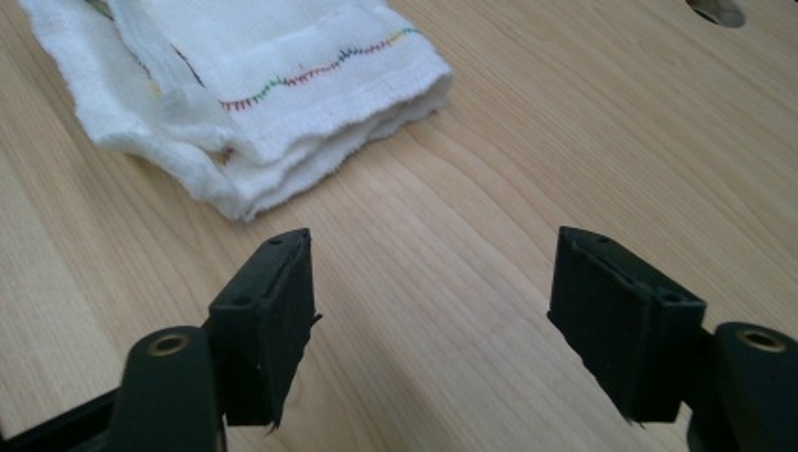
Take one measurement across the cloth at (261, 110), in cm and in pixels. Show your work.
True size: about 14.9 cm
Endpoints: (76, 110), (433, 110)
Apparent size = 433 - 76 = 357 px
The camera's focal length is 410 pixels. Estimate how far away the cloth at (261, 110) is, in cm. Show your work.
Distance from the camera = focal length * true size / apparent size = 410 * 14.9 / 357 = 17.1 cm
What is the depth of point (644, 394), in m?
0.071
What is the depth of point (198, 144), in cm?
16.1
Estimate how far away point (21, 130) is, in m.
0.165
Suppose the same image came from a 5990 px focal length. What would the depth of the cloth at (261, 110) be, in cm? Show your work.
Distance from the camera = focal length * true size / apparent size = 5990 * 14.9 / 357 = 250.0 cm
